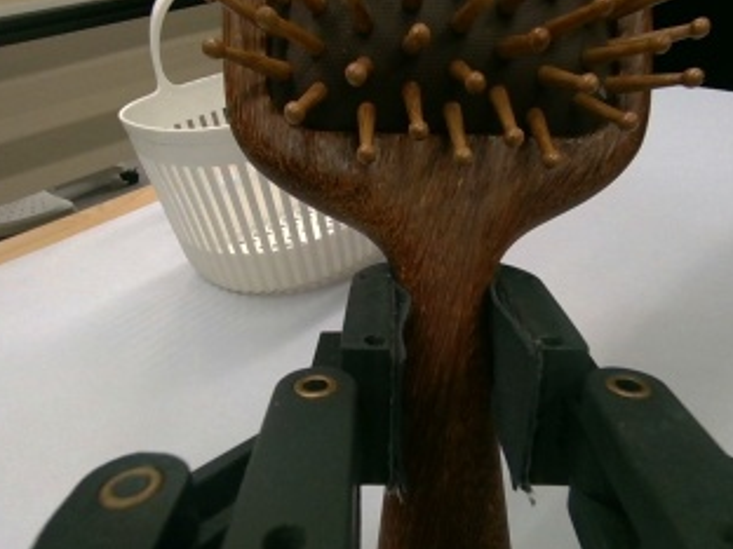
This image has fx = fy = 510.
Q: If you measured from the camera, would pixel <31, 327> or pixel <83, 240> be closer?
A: Closer: pixel <31, 327>
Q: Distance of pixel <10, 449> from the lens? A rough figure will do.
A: It's about 0.23 meters away.
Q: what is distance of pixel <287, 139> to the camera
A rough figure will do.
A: Pixel <287, 139> sits about 0.09 meters away.
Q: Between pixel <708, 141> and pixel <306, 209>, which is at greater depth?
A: Pixel <708, 141> is further.
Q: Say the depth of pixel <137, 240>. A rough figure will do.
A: 0.37 meters.
